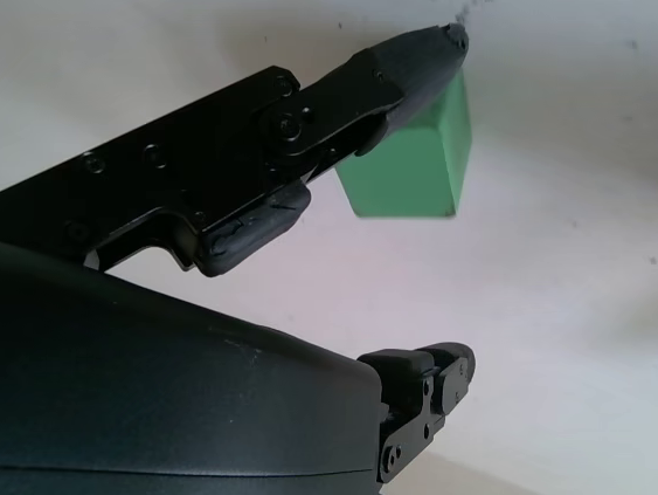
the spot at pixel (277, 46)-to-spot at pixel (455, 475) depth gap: 49.0cm
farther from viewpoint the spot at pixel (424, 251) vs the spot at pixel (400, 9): the spot at pixel (424, 251)
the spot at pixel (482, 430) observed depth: 51.6cm
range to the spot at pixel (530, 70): 18.4cm
